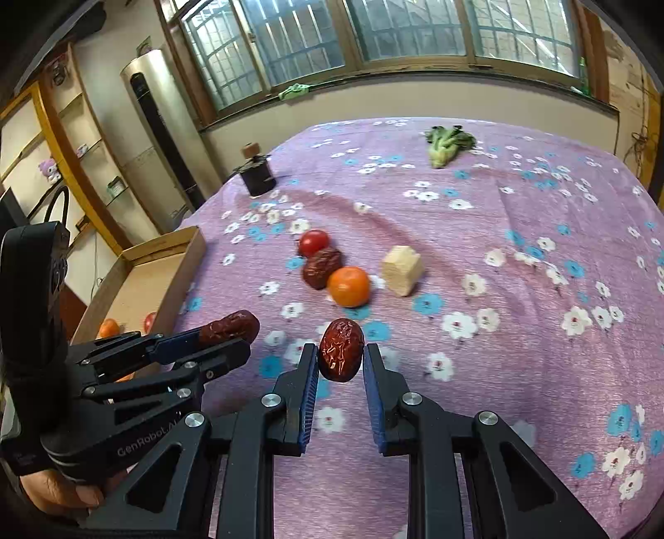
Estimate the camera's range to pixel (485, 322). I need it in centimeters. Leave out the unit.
16.4
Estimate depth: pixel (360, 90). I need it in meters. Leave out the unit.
1.036
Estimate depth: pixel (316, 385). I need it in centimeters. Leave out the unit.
10.0
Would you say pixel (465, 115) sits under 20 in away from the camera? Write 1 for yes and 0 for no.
0
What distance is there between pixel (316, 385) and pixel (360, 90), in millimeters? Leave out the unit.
1415
